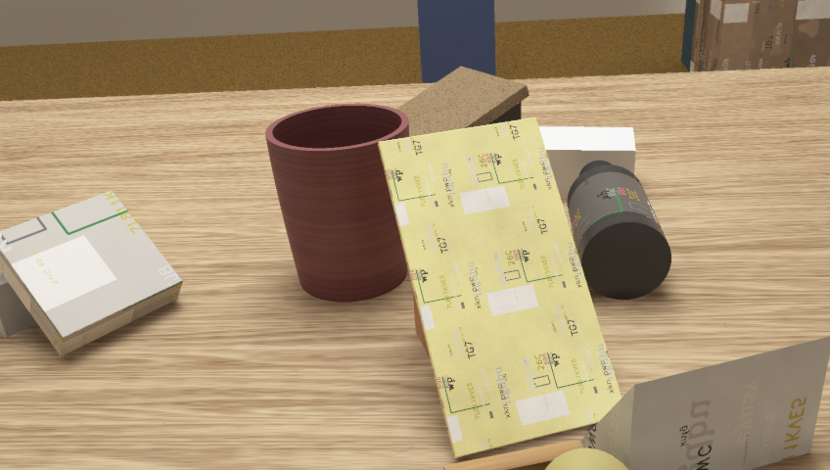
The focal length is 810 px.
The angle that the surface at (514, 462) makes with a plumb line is 88°.
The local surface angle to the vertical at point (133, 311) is 35°.
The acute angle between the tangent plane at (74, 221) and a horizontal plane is 35°.
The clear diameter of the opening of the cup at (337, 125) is 0.08 m.
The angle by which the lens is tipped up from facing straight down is 64°.
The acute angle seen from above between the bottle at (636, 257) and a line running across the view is 86°.
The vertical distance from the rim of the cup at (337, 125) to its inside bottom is 0.11 m.
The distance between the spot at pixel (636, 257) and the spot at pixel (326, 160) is 0.20 m.
